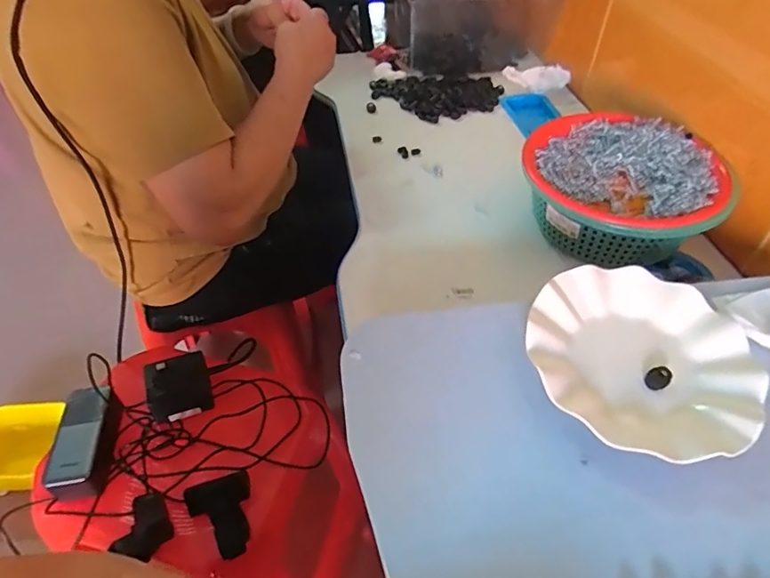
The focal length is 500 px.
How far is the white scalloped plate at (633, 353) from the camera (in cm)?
42.6
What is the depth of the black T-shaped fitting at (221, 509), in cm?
57.2
